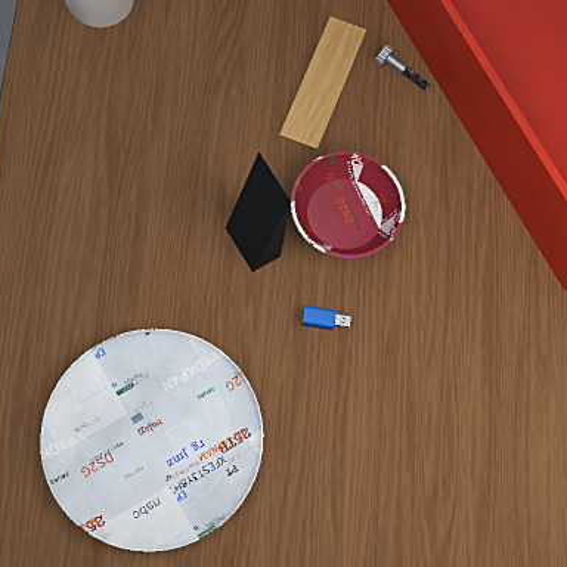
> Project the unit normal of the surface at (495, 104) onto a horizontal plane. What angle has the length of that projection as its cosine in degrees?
1 degree
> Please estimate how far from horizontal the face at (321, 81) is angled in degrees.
0 degrees
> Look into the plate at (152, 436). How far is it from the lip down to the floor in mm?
9 mm
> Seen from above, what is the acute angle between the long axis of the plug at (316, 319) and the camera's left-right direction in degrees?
8 degrees
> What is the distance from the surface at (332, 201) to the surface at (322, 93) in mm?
96 mm
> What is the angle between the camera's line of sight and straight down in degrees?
17 degrees
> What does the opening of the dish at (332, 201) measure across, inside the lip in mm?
83 mm
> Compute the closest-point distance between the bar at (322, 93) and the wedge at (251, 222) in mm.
70 mm
